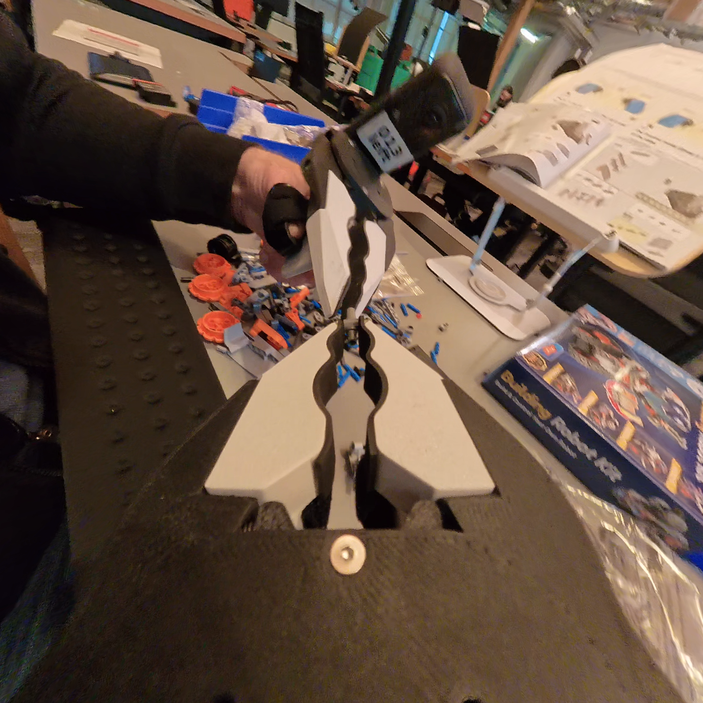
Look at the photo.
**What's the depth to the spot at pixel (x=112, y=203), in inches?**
around 11.3 inches

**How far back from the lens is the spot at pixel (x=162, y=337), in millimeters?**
around 253 millimeters

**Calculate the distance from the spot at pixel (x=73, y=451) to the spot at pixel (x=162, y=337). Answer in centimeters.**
around 10.3 centimeters

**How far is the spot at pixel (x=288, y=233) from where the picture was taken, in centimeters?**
around 19.3 centimeters

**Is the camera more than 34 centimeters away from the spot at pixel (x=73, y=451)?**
no

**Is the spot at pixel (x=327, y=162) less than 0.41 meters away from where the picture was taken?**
yes

